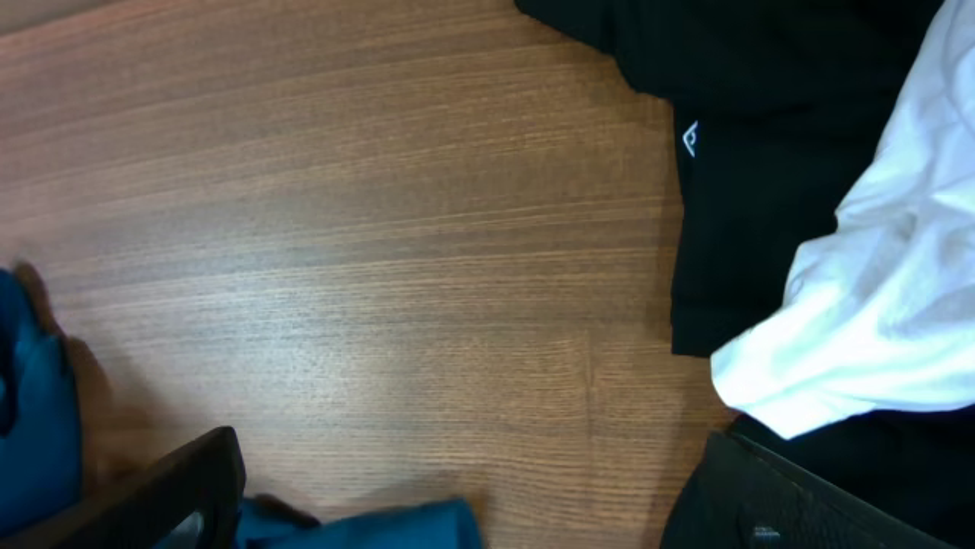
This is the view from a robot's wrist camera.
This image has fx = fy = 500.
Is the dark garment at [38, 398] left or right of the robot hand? left
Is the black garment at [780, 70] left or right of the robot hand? right
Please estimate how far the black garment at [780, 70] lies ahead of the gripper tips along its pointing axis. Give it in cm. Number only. 16.5
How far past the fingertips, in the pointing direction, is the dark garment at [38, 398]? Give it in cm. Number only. 18.7
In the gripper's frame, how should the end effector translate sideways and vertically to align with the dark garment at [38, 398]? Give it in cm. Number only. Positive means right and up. -29.6, -13.9
